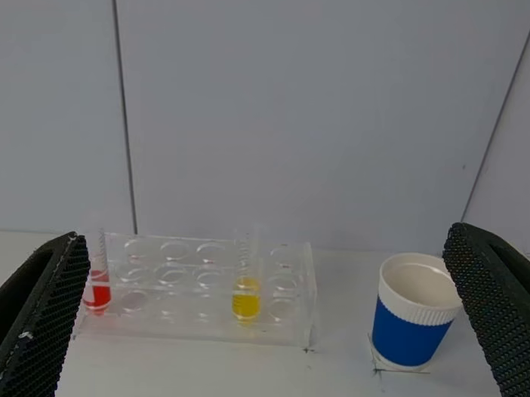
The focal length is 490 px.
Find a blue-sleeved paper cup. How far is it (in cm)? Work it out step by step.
Pixel: (417, 301)
Edge pixels: (409, 370), (425, 254)
Apparent size = √((425 - 409)² + (370 - 254)²) = 117 px
Physical size ≈ 10.9 cm
Distance = focal length · physical size / apparent size = 490 · 10.9 / 117 = 45.6 cm
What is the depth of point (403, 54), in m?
0.48
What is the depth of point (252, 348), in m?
0.48
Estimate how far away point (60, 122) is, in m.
0.54
